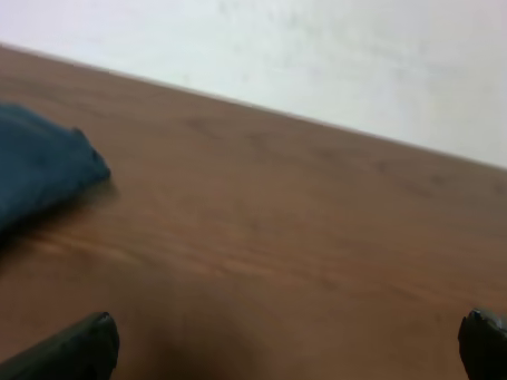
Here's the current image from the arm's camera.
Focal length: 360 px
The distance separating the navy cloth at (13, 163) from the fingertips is 24.7 centimeters.
